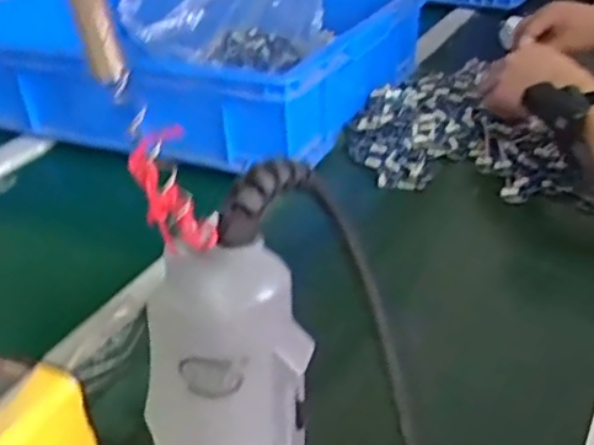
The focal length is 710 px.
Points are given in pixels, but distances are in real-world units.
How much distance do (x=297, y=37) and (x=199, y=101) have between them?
23.2cm

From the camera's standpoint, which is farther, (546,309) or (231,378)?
(546,309)

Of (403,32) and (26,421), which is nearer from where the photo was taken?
(26,421)

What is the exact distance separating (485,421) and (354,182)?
0.294 m

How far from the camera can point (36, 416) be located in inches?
12.34

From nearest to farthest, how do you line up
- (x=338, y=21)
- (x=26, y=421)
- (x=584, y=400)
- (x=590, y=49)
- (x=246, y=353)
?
(x=246, y=353), (x=26, y=421), (x=584, y=400), (x=590, y=49), (x=338, y=21)

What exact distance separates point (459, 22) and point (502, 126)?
47.9cm

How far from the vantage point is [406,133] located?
85.8 centimetres

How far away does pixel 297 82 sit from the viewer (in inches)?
29.52

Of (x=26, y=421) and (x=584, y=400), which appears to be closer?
(x=26, y=421)

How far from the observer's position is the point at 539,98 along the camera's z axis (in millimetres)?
702

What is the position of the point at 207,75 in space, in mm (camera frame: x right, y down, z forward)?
(-94, -154, 762)

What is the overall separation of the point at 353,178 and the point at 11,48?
0.448 m

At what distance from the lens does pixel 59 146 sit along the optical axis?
0.946 m

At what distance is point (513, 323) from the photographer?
67.1cm

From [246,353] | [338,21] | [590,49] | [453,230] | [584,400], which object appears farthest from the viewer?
[338,21]

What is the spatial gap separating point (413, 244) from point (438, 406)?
0.534 ft

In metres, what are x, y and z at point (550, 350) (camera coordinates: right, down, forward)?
(0.240, 0.122, 0.661)

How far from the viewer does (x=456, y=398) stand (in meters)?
0.668

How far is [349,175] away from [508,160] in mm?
180

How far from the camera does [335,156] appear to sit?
0.837 m

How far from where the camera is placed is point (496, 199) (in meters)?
0.758

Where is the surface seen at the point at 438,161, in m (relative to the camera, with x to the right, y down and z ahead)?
(0.163, -0.070, 0.820)
